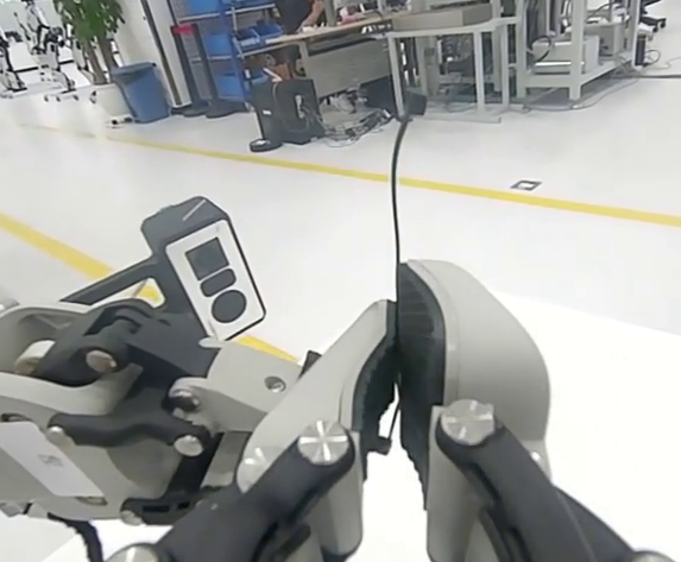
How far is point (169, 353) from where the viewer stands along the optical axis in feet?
0.506

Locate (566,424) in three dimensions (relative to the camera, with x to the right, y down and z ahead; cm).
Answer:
(19.5, 12.4, 43.0)

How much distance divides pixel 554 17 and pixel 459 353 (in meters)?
4.459

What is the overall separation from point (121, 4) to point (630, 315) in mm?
5414

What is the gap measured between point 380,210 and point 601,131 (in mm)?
1591

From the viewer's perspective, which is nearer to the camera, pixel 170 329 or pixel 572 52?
pixel 170 329

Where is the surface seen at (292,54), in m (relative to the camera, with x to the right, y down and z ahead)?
(-0.332, -1.730, 4.154)

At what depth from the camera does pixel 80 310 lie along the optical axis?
17.7 cm

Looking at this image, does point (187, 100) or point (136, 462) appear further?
point (187, 100)

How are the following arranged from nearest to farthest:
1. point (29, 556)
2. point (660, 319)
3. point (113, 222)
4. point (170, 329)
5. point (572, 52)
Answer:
point (170, 329)
point (29, 556)
point (660, 319)
point (113, 222)
point (572, 52)

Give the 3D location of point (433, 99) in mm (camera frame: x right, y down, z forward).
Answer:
(800, -1504, 4385)

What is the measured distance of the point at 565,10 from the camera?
3.763 meters

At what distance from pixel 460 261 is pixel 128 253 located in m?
1.699

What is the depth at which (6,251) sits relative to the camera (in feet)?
10.254

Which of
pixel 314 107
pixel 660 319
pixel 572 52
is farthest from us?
pixel 314 107

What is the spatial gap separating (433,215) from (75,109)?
5.123 m

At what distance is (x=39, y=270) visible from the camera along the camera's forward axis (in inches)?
111.00

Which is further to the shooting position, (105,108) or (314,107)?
(105,108)

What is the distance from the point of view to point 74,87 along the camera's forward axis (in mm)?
6239

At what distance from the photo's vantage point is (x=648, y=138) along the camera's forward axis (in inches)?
114.64

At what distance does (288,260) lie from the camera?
7.950 ft

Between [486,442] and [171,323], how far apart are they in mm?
114

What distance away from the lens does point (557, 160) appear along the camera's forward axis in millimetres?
2879
